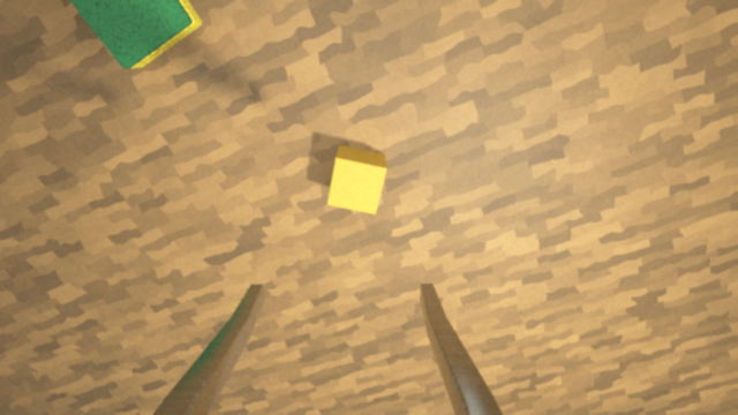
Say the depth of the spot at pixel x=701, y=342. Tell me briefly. 436 millimeters.
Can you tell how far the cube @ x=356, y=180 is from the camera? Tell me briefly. Approximately 315 millimeters.
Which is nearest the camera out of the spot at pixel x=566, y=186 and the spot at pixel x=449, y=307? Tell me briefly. The spot at pixel x=566, y=186 sits closer.
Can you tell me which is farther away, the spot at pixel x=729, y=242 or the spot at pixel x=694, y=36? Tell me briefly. The spot at pixel x=729, y=242 is further away.
